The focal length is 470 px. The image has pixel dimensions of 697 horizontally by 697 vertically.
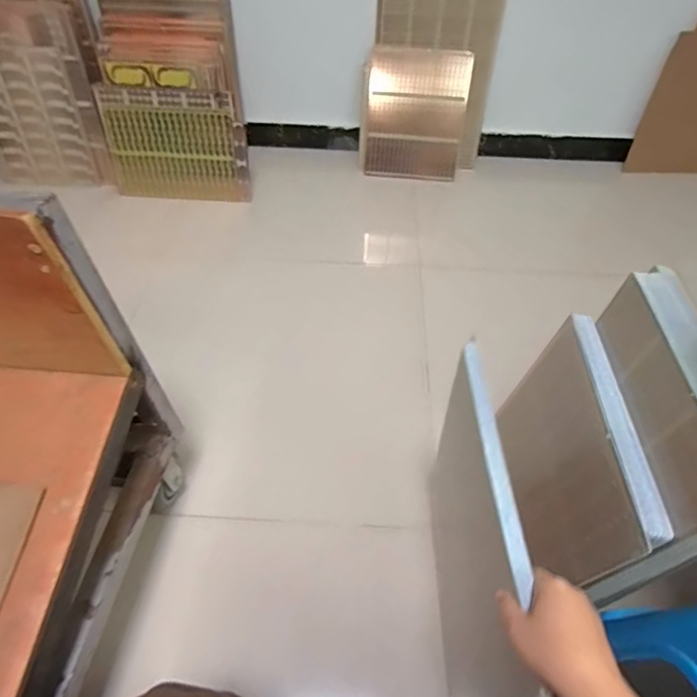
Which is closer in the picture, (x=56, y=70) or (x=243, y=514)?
(x=243, y=514)

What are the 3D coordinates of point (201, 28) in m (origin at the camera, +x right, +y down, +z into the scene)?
(-0.461, -1.001, 1.459)

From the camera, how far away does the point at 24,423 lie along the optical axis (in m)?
0.617

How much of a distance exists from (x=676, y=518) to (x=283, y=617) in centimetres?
68.3

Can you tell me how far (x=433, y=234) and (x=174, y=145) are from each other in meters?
0.950

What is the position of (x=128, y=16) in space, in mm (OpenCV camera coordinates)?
(-678, -1024, 1436)

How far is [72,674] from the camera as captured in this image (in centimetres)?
59.4

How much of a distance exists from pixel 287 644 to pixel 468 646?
328mm

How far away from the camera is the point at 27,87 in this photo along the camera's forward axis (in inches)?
56.12

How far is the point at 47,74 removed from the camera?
1394 millimetres

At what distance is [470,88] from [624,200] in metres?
0.712

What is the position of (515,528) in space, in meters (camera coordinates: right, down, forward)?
(0.158, 0.171, 0.442)

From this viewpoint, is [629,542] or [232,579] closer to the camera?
[629,542]

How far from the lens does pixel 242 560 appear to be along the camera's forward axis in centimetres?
89.5

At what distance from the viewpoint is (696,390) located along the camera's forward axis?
0.497m

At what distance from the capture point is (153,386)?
2.399ft

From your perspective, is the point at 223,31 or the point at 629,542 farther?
the point at 223,31

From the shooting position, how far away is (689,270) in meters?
1.578

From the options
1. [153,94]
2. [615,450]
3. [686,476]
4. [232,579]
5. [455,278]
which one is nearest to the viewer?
[686,476]

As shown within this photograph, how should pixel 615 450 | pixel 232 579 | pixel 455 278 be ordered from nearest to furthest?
pixel 615 450, pixel 232 579, pixel 455 278

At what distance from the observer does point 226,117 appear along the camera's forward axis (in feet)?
4.687

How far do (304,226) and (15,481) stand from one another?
1.431 meters

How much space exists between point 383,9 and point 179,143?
777 mm
